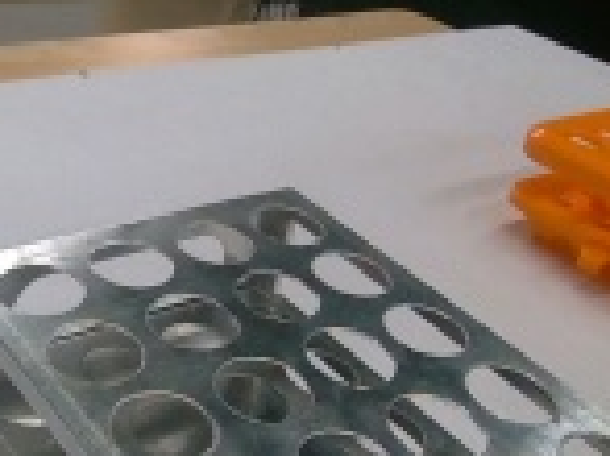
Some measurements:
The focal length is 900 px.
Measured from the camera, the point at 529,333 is 0.36 m away.
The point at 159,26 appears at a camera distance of 1.91 m.
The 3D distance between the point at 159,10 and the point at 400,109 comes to 1.45 m.
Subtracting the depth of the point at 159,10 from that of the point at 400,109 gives -1.35 m.
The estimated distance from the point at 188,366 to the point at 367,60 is 0.46 m.
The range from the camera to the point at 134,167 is 0.40 m.
